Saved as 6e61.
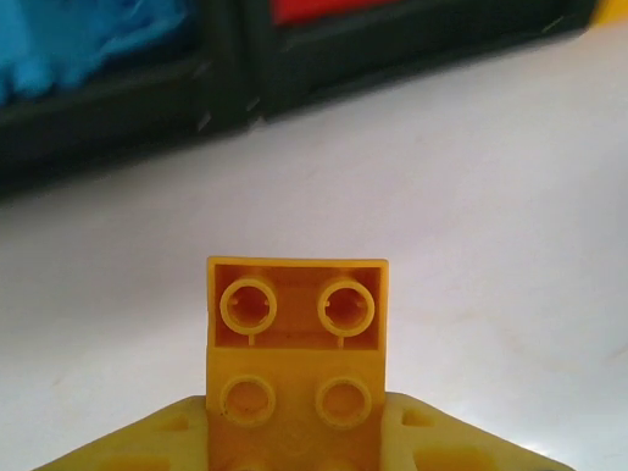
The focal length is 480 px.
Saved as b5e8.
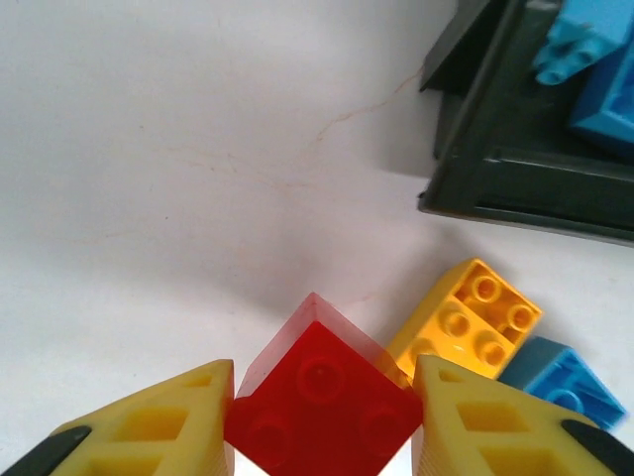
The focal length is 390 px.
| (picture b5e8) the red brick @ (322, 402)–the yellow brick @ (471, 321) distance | 0.078 m |
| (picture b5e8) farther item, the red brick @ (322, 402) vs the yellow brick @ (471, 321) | the yellow brick |
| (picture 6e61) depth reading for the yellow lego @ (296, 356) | 0.079 m |
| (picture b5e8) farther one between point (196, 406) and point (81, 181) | point (81, 181) |
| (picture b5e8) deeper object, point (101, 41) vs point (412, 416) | point (101, 41) |
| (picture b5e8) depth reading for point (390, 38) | 0.158 m |
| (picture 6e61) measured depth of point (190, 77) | 0.130 m |
